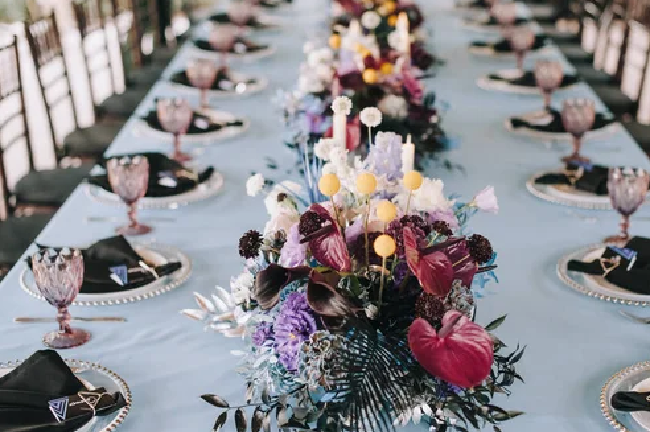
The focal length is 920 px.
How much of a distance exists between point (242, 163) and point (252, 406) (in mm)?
1197

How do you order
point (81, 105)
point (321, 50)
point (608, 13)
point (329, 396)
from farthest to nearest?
point (81, 105)
point (608, 13)
point (321, 50)
point (329, 396)

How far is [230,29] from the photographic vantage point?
3526 mm

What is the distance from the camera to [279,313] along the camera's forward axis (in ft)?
4.32

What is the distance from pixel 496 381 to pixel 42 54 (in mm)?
2494

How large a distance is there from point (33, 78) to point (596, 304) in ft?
17.9

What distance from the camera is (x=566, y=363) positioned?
1.53 meters

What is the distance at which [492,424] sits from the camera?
1.33m

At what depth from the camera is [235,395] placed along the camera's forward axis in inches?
57.4

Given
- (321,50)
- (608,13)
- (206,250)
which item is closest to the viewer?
(206,250)

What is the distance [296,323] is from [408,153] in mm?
462

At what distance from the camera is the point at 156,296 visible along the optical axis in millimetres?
1787

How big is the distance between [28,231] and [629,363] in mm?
1818

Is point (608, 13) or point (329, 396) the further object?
point (608, 13)

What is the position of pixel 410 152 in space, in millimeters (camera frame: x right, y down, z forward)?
(150, -112, 1613)

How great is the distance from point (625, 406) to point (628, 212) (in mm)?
692

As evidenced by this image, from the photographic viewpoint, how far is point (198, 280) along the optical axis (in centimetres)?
184

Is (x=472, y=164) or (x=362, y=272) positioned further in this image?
(x=472, y=164)

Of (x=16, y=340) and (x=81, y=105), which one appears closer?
(x=16, y=340)

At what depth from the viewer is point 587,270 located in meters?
1.81

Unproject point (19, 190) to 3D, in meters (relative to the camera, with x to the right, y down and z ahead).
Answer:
(-1.03, -0.08, 3.11)

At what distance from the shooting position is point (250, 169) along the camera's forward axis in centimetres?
247

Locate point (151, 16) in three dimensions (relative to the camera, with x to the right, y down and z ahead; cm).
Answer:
(-95, -110, 507)
